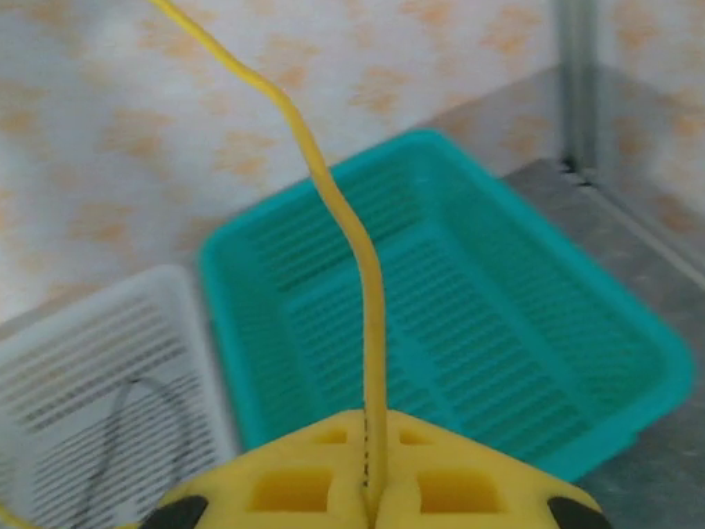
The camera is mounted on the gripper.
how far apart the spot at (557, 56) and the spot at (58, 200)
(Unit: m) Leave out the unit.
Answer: 0.499
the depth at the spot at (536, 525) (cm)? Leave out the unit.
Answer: 5.9
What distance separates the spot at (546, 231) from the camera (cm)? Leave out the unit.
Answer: 39.9
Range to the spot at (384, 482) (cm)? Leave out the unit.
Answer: 6.8
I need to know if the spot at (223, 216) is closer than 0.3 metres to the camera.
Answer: no
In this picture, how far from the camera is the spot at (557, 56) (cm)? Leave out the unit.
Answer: 54.2
